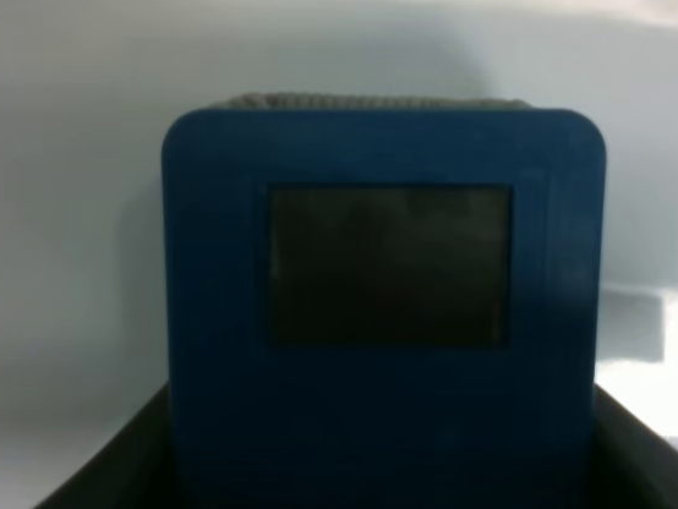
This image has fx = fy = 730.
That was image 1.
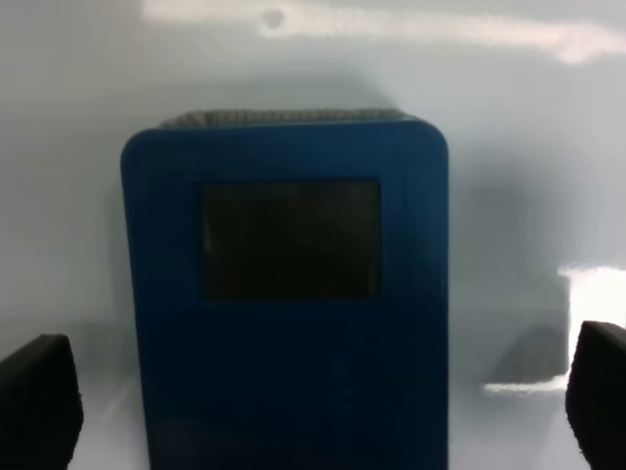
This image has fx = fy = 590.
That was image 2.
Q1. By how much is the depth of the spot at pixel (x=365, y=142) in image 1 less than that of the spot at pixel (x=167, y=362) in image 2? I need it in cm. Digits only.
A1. 2.1

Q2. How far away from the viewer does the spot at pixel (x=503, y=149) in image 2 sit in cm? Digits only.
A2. 13.1

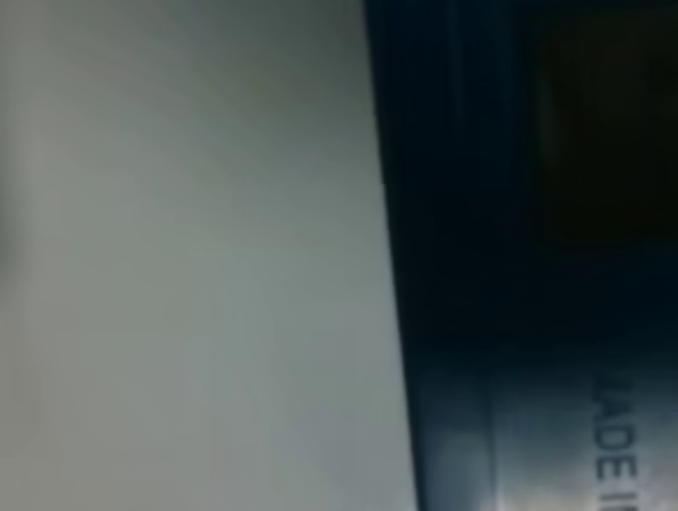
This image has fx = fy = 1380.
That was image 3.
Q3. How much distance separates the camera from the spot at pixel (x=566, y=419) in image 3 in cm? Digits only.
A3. 11.8

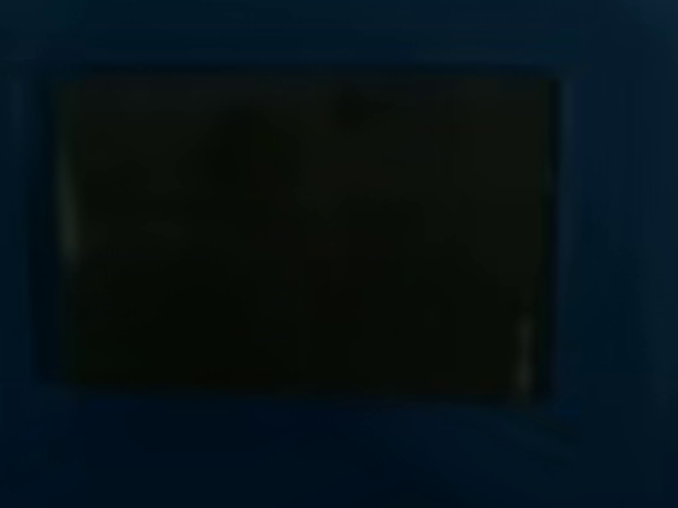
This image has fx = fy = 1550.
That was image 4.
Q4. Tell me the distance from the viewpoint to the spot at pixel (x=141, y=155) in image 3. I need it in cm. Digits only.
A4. 16.6

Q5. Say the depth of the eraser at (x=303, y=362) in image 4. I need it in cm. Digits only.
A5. 10.3

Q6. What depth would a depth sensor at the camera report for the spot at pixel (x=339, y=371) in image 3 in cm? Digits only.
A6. 17.1

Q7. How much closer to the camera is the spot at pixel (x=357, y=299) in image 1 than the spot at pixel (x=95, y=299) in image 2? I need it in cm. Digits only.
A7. 4.2

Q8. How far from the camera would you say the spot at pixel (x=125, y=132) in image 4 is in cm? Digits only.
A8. 9.9

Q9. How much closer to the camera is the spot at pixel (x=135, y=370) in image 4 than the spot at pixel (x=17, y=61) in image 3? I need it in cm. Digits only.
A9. 6.1

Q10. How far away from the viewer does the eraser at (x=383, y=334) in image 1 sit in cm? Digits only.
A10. 9.8

